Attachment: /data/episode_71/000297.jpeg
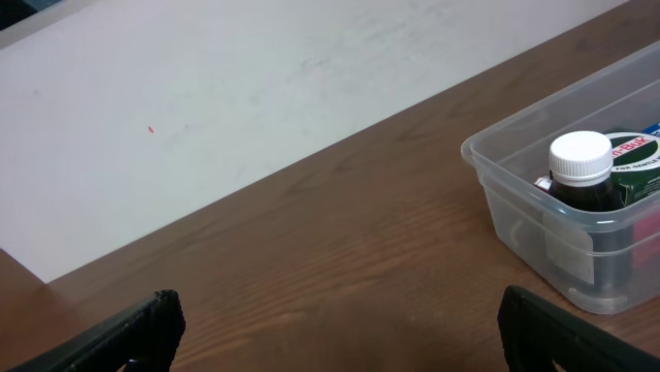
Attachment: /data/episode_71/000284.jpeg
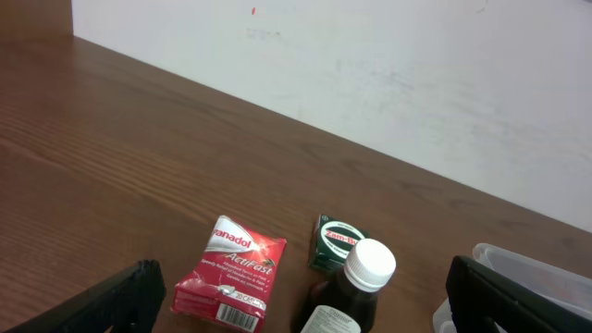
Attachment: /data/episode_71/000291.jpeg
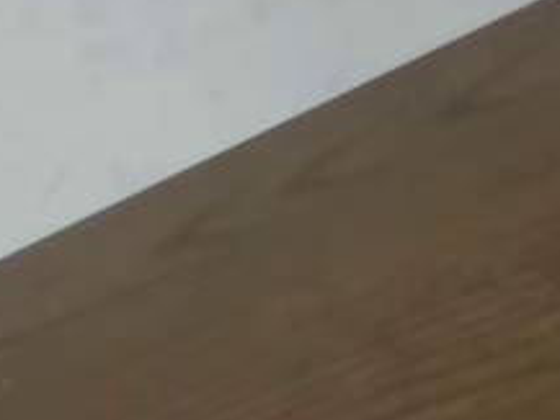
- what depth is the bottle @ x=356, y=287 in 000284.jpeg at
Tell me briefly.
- 195 millimetres, roughly.
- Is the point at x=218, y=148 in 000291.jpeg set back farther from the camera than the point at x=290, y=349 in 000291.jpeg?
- Yep
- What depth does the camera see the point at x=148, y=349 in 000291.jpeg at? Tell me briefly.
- Close to 457 millimetres.
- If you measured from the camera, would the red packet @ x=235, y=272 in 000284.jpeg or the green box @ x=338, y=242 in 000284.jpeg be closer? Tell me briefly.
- It looks like the red packet is nearer.
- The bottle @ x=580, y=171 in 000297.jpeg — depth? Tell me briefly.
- 194 millimetres.
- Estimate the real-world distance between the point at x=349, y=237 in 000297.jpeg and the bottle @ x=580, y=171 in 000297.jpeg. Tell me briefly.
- It comes to 249 millimetres.
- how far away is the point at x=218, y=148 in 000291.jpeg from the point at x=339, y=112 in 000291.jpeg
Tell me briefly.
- Estimated: 97 millimetres.
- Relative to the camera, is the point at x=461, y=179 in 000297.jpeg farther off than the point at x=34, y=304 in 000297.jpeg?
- Nope
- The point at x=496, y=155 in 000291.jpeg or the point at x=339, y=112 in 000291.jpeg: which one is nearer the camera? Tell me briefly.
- The nearer one is the point at x=496, y=155 in 000291.jpeg.
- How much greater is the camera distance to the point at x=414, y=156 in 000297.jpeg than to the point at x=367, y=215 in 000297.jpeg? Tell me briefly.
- 68 millimetres more distance.
